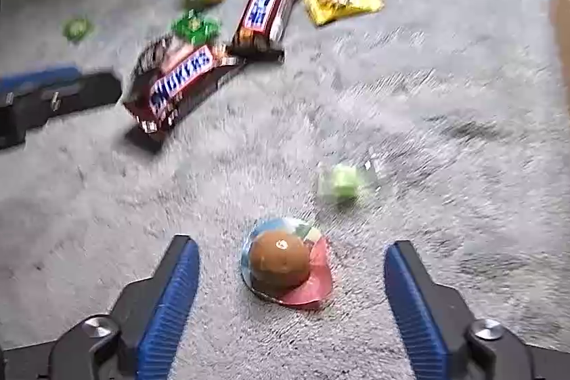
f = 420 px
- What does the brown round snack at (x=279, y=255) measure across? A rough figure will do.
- 27 mm
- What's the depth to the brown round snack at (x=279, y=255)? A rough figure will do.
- 178 mm
